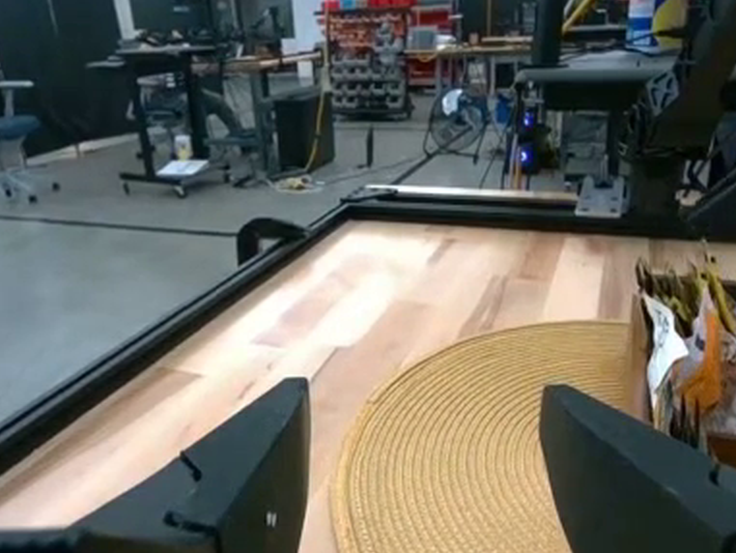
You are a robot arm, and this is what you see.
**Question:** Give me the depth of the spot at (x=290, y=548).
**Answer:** 8.9 centimeters

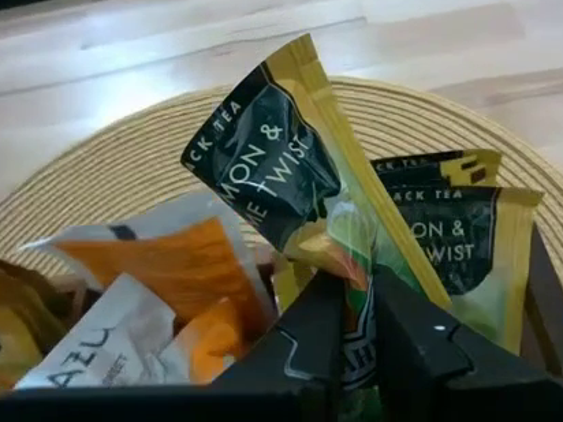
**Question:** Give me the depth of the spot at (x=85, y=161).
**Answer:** 29.0 centimeters

